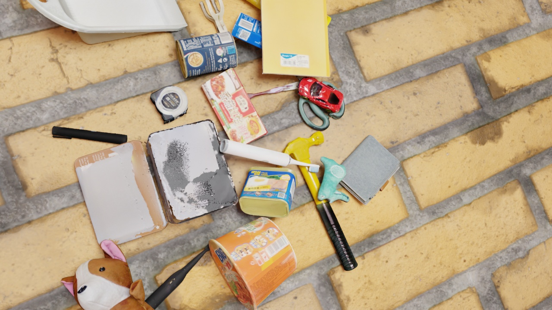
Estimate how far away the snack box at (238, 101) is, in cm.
81.5
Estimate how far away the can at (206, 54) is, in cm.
80.3
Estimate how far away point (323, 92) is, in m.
0.835
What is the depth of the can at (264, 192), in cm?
77.3
